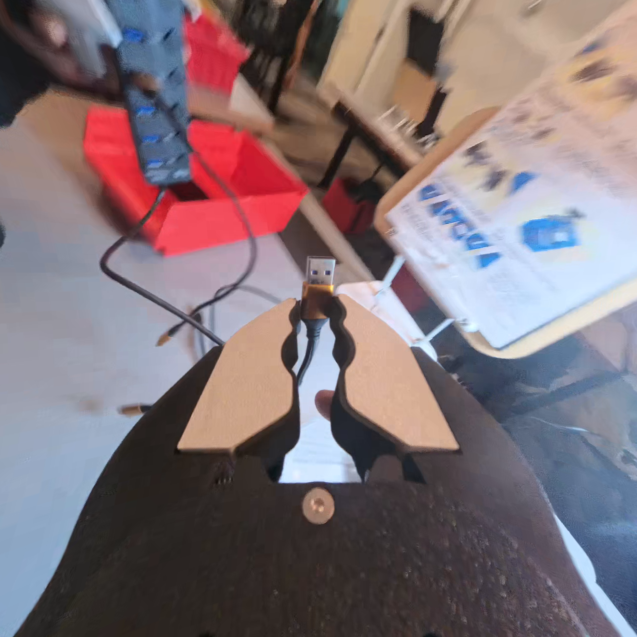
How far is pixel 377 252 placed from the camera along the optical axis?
2.34 meters

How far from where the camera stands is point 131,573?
42mm

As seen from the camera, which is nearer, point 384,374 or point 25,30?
point 384,374

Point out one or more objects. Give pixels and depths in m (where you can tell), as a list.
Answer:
- USB cable plug [318,281]
- red bin [220,193]
- white table [51,310]: 0.306 m

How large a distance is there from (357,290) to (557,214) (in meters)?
0.34

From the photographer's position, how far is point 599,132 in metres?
0.34

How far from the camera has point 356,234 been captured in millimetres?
2263

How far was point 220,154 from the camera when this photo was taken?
56.8 centimetres

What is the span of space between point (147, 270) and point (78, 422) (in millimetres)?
217

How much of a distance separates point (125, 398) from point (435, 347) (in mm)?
1891

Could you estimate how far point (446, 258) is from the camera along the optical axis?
0.42m

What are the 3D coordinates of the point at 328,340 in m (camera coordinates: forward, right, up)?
(0.472, 0.018, -0.038)

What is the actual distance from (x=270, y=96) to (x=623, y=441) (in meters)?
4.67

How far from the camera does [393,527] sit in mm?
47

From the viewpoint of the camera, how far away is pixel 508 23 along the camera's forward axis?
333.6 centimetres

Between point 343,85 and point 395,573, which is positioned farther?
point 343,85

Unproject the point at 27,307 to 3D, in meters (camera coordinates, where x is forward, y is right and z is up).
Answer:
(0.297, -0.324, 0.013)

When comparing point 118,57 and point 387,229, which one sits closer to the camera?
point 118,57
